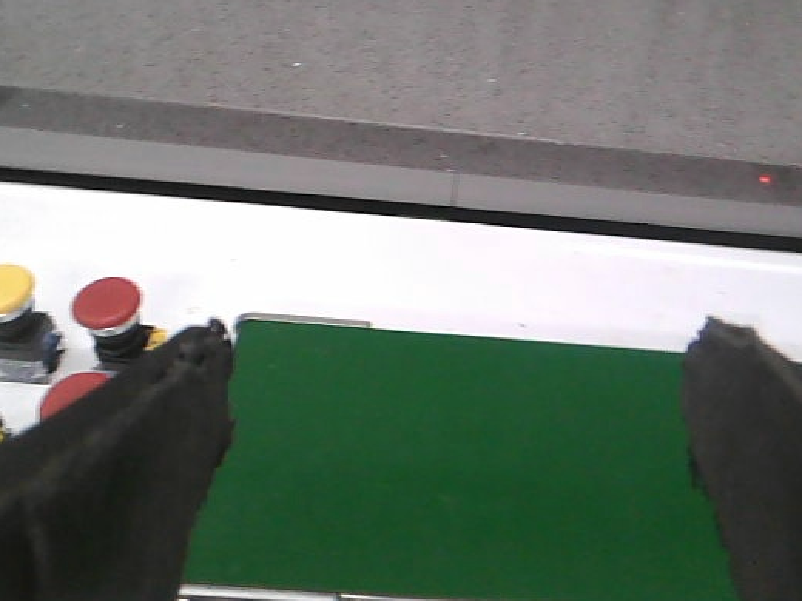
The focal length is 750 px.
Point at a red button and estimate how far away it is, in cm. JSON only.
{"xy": [108, 302], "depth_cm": 43.7}
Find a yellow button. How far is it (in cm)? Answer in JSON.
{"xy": [2, 288], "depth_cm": 43.7}
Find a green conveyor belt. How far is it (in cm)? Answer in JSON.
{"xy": [403, 464], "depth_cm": 38.7}
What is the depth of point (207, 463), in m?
0.102
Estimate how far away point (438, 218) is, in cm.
63.3
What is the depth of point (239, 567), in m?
0.341
